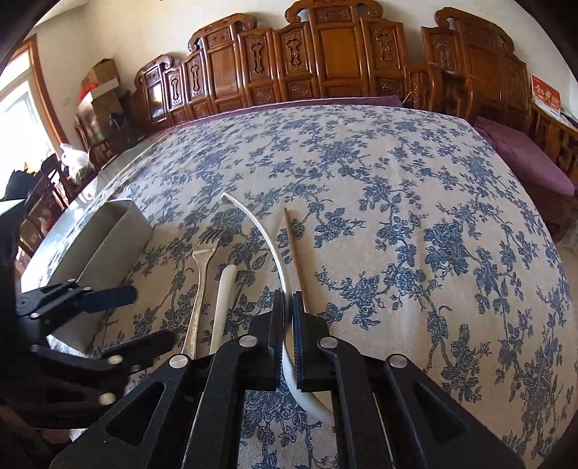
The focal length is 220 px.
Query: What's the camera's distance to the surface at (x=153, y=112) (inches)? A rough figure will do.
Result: I'd say 54 in.
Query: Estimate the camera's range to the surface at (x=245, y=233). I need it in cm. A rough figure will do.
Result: It's about 23 cm away.
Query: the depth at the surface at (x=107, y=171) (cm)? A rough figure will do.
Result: Depth: 66 cm.
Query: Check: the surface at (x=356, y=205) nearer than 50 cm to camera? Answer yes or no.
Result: yes
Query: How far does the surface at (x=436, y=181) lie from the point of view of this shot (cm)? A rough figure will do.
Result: Its depth is about 23 cm.
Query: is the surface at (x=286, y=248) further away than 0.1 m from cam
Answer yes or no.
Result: yes
